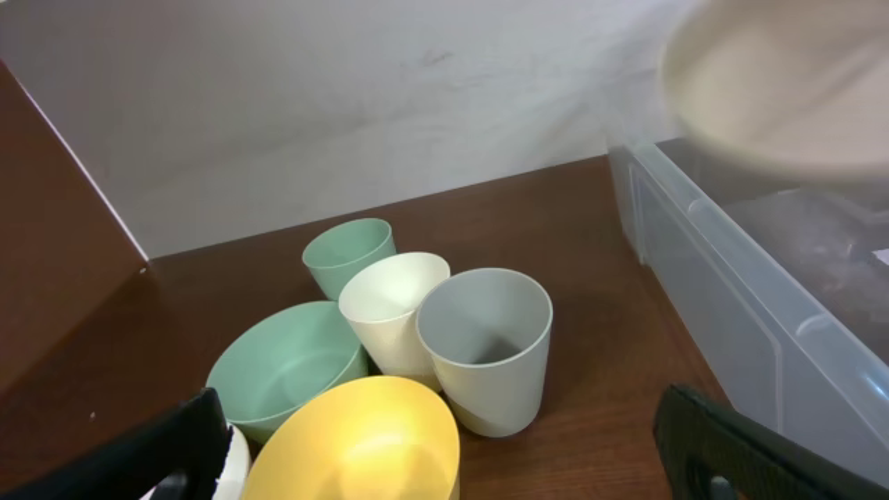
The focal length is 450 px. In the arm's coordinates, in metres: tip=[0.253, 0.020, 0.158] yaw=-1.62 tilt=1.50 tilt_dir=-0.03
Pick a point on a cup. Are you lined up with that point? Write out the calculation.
Cup: at (486, 311)
Where the gripper would land if it went straight down: below the image
Gap right in the image ≈ 0.000 m
Gap up in the image ≈ 0.165 m
Image right, in the arm's axes = (cos(yaw), sin(yaw)) = (cos(-1.62), sin(-1.62)) = (-0.049, -0.999)
Image up, in the arm's axes = (-sin(yaw), cos(yaw)) = (0.999, -0.049)
Move = gap right × image right + gap up × image up = 0.000 × (-0.049, -0.999) + 0.165 × (0.999, -0.049) = (0.165, -0.008) m
Goal = tip + move = (0.253, 0.020) + (0.165, -0.008) = (0.418, 0.012) m
Distance to move = √(0.165² + (-0.008)²) = 0.165 m
Lined up (within 0.02 m)? 0.165 ≥ 0.02, so no
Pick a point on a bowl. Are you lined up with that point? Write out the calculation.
Bowl: at (366, 445)
Where the gripper would land if it went straight down: below the image
Gap right in the image ≈ -0.094 m
Gap up in the image ≈ 0.123 m
Image right, in the arm's axes = (cos(yaw), sin(yaw)) = (cos(-1.62), sin(-1.62)) = (-0.049, -0.999)
Image up, in the arm's axes = (-sin(yaw), cos(yaw)) = (0.999, -0.049)
Move = gap right × image right + gap up × image up = -0.094 × (-0.049, -0.999) + 0.123 × (0.999, -0.049) = (0.127, 0.088) m
Goal = tip + move = (0.253, 0.020) + (0.127, 0.088) = (0.380, 0.108) m
Distance to move = √(0.127² + 0.088²) = 0.155 m
Lined up (within 0.02 m)? 0.155 ≥ 0.02, so no
